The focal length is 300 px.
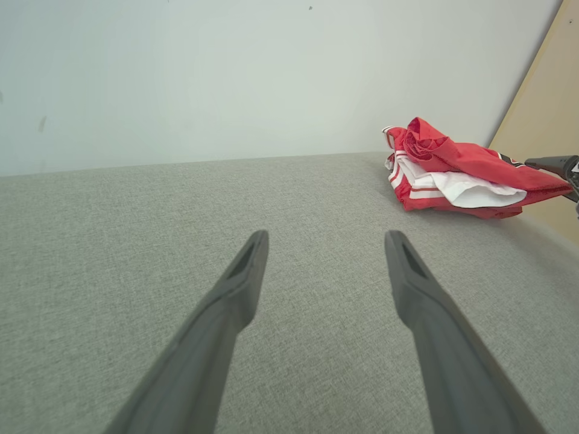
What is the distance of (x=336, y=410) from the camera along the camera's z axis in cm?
15.2

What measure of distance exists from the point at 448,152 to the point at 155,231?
1.045 feet

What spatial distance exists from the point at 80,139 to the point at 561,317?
2.003ft

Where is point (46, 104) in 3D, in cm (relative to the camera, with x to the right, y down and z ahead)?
(-29.6, -13.8, 38.6)

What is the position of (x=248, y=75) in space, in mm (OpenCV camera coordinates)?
(-64, -231, 495)

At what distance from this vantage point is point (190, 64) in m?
0.447

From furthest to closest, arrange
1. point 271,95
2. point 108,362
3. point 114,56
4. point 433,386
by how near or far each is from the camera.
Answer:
point 271,95 → point 114,56 → point 108,362 → point 433,386

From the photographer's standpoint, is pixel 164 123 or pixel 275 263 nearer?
pixel 275 263

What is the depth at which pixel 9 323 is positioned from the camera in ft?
0.528

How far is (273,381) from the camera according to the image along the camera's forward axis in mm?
159

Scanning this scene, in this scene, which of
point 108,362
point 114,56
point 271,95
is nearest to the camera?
point 108,362

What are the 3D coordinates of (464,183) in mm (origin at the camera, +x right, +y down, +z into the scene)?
(199, -39, 311)

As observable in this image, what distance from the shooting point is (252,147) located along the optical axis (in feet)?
1.851

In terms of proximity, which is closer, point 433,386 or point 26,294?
point 433,386

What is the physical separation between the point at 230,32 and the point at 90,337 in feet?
1.457

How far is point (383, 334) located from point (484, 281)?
0.145 meters

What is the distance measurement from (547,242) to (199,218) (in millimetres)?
455

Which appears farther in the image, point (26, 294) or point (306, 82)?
point (306, 82)

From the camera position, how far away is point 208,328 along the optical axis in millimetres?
68

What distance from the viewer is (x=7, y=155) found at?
39.0cm

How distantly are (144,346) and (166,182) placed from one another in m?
0.182

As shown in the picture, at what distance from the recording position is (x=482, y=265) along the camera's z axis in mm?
286

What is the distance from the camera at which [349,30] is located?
0.526m
